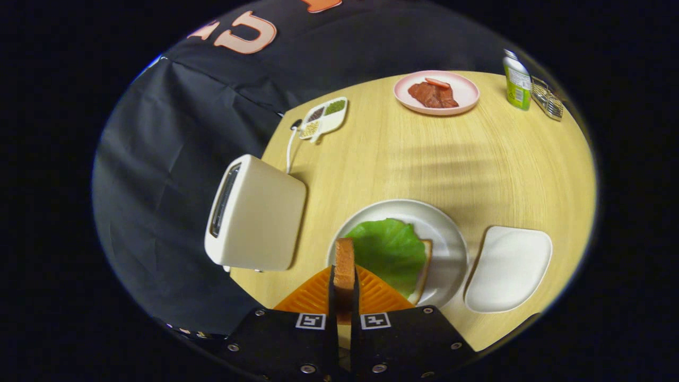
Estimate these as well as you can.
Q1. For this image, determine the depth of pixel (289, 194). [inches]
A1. ~13.0 in

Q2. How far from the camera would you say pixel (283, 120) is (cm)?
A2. ~65.6 cm

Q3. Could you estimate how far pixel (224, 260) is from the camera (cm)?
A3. ~20.8 cm

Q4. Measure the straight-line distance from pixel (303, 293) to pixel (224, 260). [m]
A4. ~0.201 m

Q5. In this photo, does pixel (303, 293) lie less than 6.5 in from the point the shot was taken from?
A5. yes

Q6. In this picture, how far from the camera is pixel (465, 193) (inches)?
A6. ~8.5 in

